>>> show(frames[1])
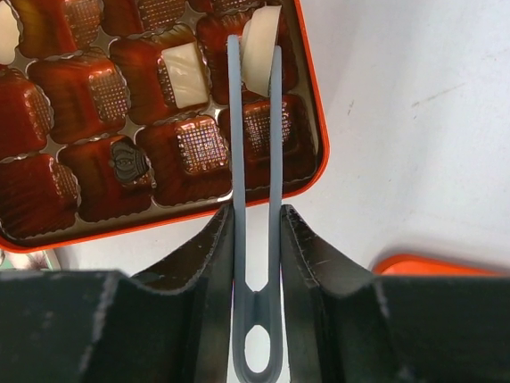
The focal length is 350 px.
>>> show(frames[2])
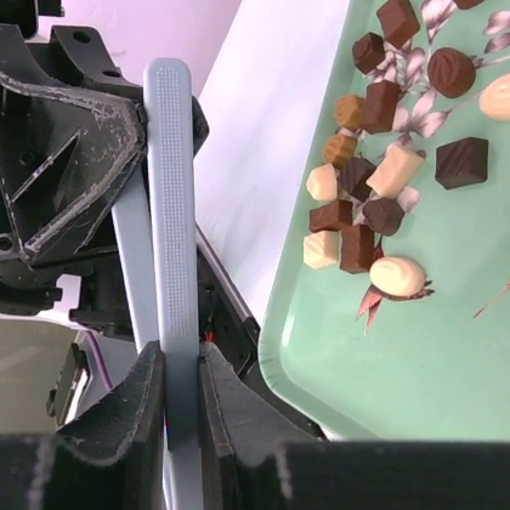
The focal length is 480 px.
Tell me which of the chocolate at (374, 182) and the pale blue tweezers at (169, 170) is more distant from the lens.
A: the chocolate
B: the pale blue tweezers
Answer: A
